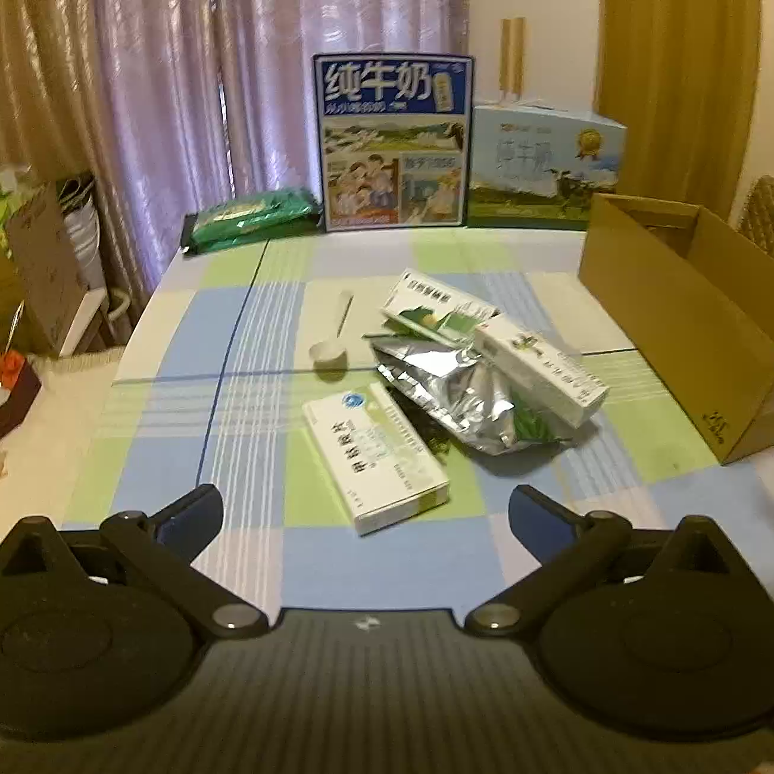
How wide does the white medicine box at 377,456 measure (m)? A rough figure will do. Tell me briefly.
0.07 meters wide.
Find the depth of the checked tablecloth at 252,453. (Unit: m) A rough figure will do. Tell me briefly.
I'd say 0.36 meters.
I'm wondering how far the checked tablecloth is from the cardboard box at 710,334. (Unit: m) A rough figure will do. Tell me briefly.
0.43 meters
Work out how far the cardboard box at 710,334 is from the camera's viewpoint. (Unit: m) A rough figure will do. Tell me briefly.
It's roughly 0.32 meters from the lens.
